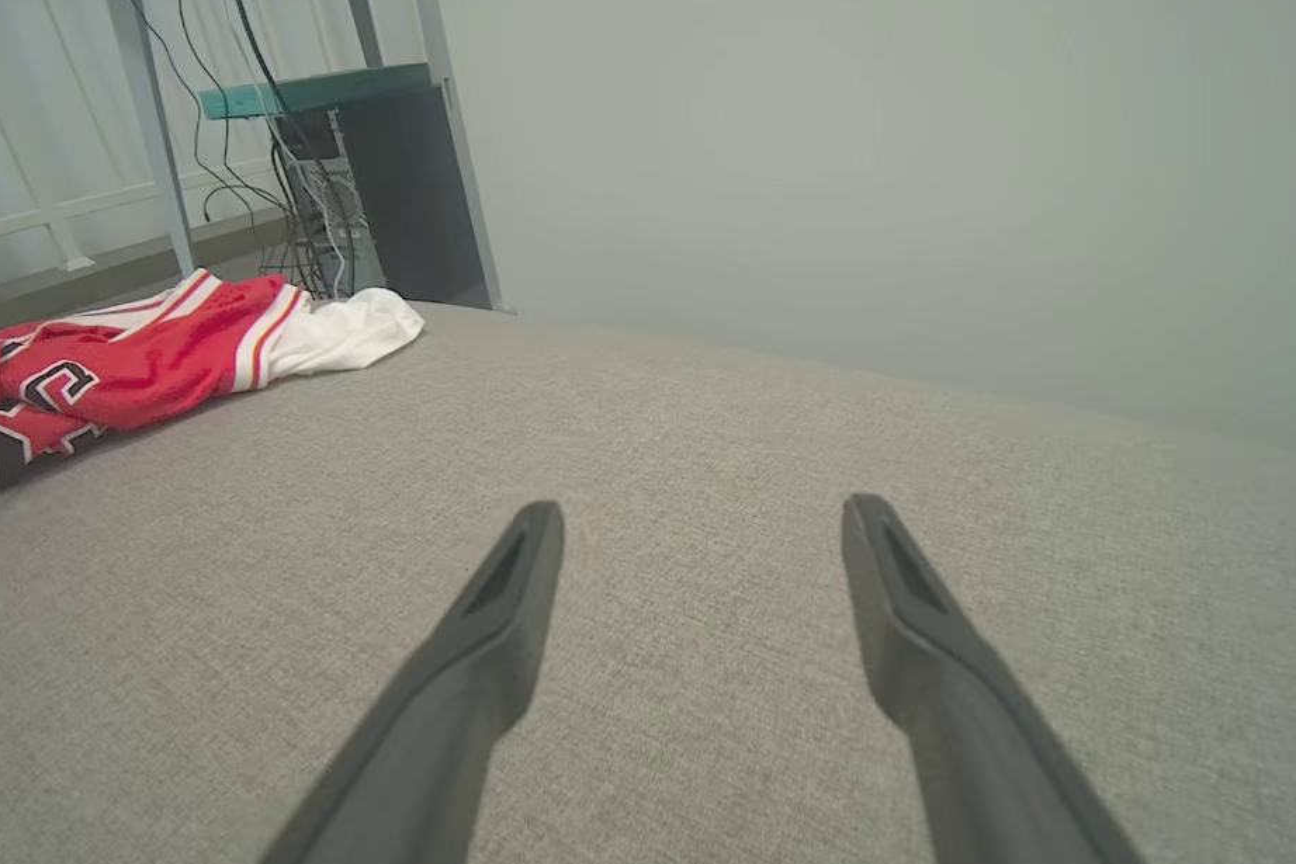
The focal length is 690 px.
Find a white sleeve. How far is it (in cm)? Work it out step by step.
Pixel: (339, 333)
Opposite edges: (267, 354), (416, 314)
Apparent span = √((416 - 267)² + (354 - 314)²) = 154 px
True span ≈ 9.5 cm
Distance from the camera = focal length · true span / apparent span = 690 · 9.5 / 154 = 42.6 cm
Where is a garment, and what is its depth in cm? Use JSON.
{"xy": [2, 399], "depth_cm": 31.2}
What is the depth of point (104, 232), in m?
2.019
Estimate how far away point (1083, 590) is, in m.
0.210
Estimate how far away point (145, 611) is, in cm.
23.4
